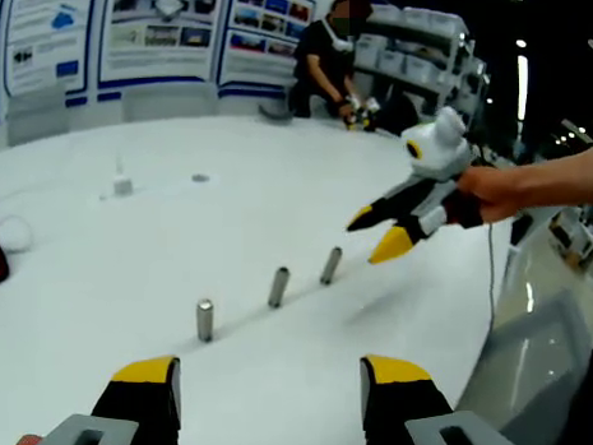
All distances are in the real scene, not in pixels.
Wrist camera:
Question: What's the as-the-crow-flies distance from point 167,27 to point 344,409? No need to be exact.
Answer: 2318 millimeters.

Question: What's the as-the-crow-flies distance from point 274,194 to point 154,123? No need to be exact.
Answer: 660 millimeters.

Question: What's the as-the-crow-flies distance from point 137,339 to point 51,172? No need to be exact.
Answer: 529 millimeters.

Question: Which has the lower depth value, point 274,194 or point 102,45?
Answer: Point 274,194.

